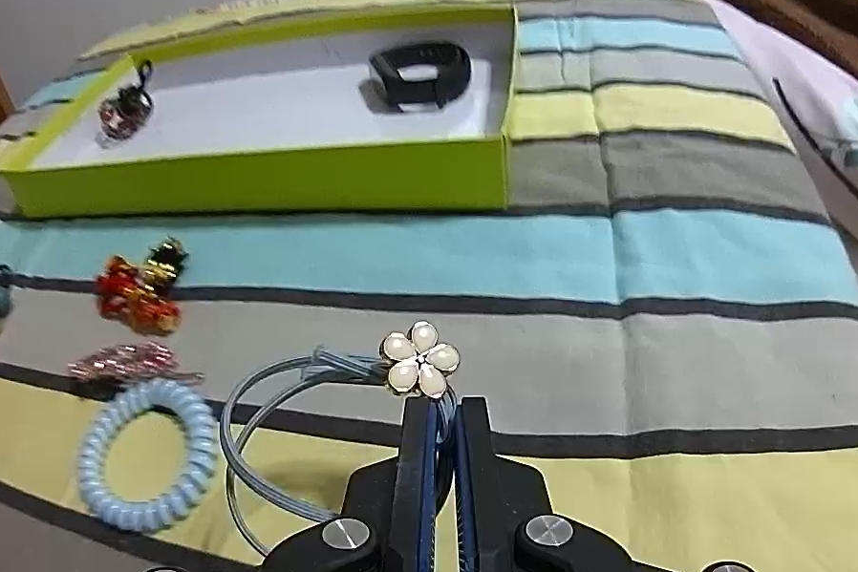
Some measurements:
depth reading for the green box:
22.4cm
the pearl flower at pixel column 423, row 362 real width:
1.8cm
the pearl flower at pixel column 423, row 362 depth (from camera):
13.1cm
